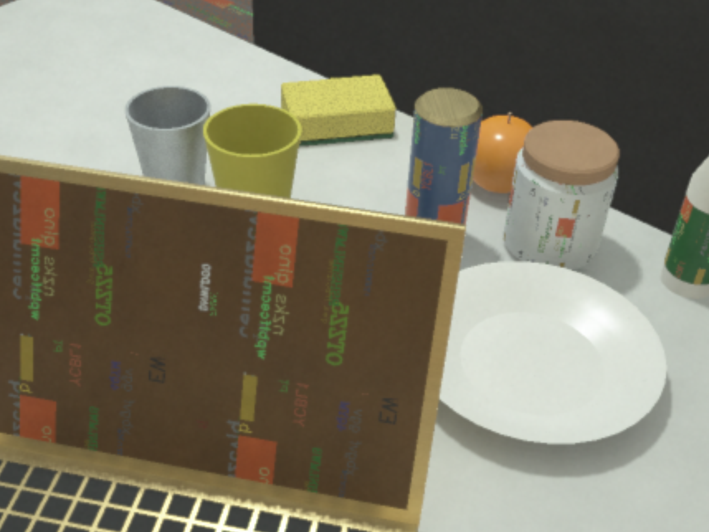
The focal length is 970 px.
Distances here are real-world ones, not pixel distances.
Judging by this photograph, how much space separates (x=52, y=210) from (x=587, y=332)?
1.349ft

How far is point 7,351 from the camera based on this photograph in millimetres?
620

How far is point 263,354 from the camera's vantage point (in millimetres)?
592

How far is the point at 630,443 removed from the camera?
2.234 feet

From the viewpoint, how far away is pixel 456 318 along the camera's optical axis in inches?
29.84

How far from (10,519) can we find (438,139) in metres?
0.410

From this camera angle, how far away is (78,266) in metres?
0.596

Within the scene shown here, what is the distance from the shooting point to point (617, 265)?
83.0 cm

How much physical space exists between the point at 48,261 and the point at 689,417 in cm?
45.7

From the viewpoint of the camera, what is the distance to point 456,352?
0.735 m

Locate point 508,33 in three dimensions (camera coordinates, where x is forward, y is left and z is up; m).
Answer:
(1.235, -0.193, 0.292)

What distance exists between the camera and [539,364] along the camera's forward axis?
0.731 meters

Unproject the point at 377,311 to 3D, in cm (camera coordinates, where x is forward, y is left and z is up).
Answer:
(57.2, -1.4, -2.7)

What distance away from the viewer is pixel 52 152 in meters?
0.924

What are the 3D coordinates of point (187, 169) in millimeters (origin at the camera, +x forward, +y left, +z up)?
(844, 145, 84)
